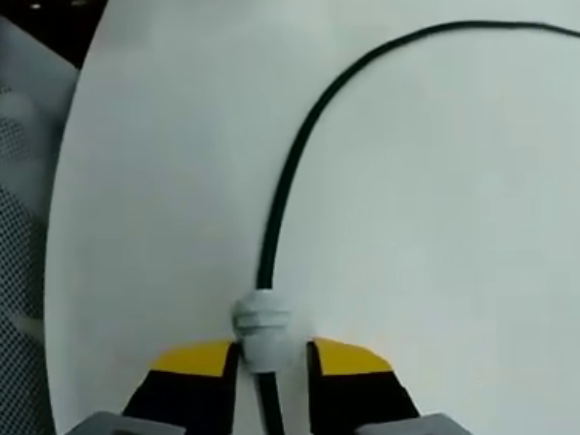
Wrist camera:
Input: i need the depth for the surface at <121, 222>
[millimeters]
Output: around 156 mm
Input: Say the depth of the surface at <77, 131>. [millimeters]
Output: around 185 mm
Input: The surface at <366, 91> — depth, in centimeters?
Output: around 18.5 cm
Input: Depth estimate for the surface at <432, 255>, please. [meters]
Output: around 0.144 m
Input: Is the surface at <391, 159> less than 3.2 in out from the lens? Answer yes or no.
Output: no
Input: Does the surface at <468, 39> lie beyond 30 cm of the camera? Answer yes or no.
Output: no
